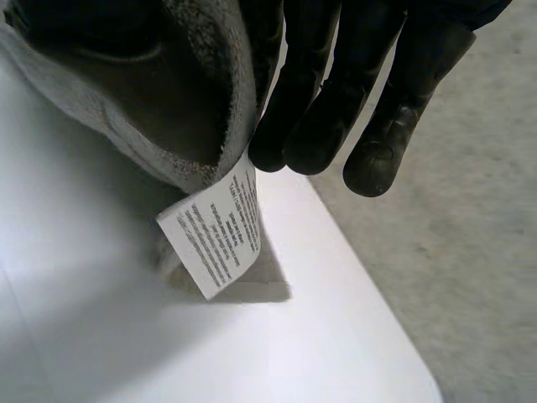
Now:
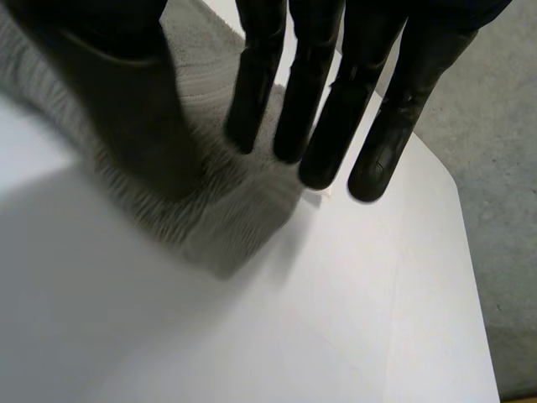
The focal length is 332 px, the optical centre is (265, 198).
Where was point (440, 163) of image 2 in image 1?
[430, 376]
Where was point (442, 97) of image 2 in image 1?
[438, 311]
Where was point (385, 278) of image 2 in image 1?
out of view
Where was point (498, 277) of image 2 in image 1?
out of view
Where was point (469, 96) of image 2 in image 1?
[464, 319]
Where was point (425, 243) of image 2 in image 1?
out of view
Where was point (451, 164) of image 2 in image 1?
[442, 380]
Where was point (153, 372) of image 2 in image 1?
out of view
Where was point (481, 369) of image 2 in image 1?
out of view
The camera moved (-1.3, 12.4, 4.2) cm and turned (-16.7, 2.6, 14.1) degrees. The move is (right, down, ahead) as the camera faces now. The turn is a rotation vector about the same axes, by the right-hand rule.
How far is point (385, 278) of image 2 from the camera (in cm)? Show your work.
Match in image 1: out of view, so can't triangulate
Estimated depth ≈ 25.0 cm
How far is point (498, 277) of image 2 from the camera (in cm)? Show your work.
Match in image 1: out of view, so can't triangulate
Estimated depth ≈ 67.9 cm
